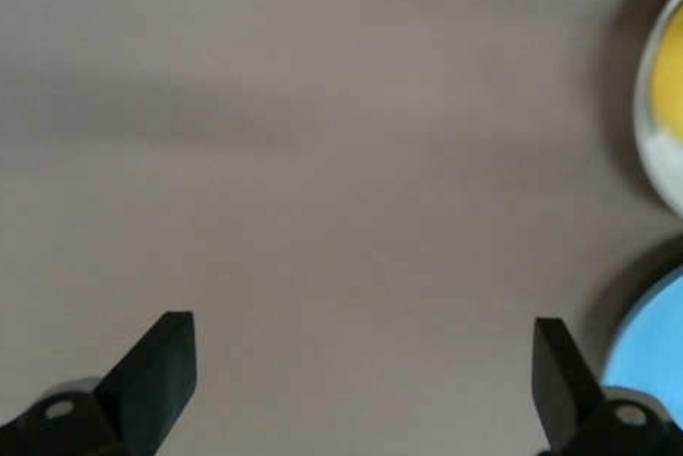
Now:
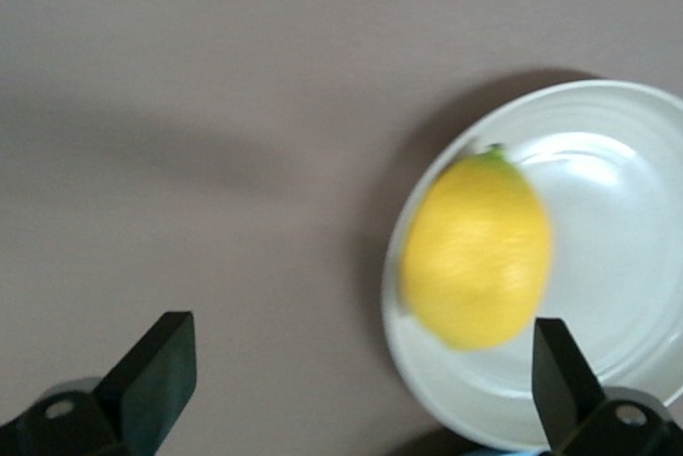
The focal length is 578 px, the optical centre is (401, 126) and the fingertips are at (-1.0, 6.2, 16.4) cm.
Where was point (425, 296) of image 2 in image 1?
[680, 113]
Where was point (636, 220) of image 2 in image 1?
out of view
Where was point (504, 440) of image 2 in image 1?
out of view
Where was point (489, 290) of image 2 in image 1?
out of view
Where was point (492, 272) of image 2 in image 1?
out of view
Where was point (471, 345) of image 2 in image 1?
out of view
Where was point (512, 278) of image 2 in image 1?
out of view
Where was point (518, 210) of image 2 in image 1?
out of view
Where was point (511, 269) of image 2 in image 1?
out of view
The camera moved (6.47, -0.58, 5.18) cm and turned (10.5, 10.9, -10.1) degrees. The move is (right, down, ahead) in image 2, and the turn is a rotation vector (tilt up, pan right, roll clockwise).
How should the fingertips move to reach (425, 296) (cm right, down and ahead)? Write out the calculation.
Match in image 1: (680, 113)
Lens distortion: small
Without the rotation = (680, 113) rotated by (-10.5, -10.9, 10.1) degrees = (548, 254)
Disparity in x = 548 - 425 = 123 px
Pixels from centre = 548 - 401 = 147 px
Depth = (focal length × move right - pixels from centre × move ahead) / disparity = (578 × 6.47 - 147 × 5.18) / 123 = (3739.66 - 761.46) / 123 = 2978.2 / 123 = 24.2 cm
Right of the camera = (x - centre x) × depth / focal length = (425 - 401) × 24.2 / 578 = 1.0 cm
Down from the camera = (y - centre y) × depth / focal length = (296 - 126) × 24.2 / 578 = 7.1 cm
Offset = (right, down, depth) - fingertips = (1.0, 7.1, 24.2) - (-1.0, 6.2, 16.4) = (2.0, 0.9, 7.8) cm
If I closed now, would that point be between the fingertips? no
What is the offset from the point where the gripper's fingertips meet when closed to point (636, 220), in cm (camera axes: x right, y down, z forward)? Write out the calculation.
Match in image 1: out of view, so can't triangulate
Estimated depth ≈ 28.6 cm
Right of the camera = (x - centre x) × depth / focal length = (636 - 401) × 28.6 / 578 = 11.6 cm
Down from the camera = (y - centre y) × depth / focal length = (220 - 126) × 28.6 / 578 = 4.7 cm
Offset = (right, down, depth) - fingertips = (11.6, 4.7, 28.6) - (-1.0, 6.2, 16.4) = (12.6, -1.5, 12.2) cm
If I closed now, would that point be between the fingertips? no
